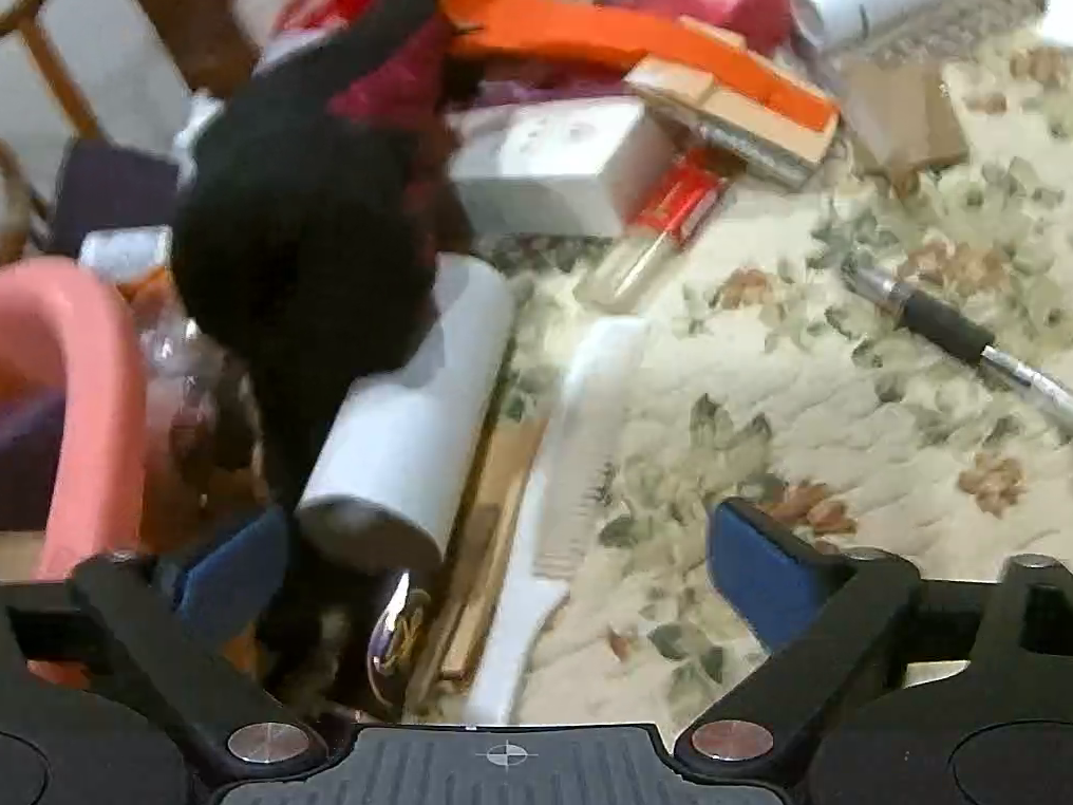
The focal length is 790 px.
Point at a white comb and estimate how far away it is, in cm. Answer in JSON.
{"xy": [577, 448], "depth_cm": 23.2}
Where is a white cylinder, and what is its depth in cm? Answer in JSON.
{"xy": [377, 505], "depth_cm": 19.2}
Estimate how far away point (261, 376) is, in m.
0.242
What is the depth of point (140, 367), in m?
0.170
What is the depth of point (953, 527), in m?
0.163
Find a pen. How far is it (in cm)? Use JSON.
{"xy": [911, 305], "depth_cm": 20.6}
